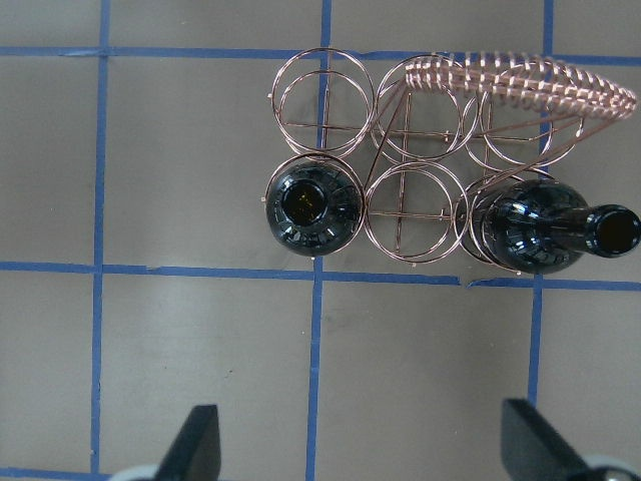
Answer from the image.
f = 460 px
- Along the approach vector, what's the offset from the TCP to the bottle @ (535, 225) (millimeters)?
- 164 mm
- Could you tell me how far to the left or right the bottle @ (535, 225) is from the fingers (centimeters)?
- right 13.4 cm
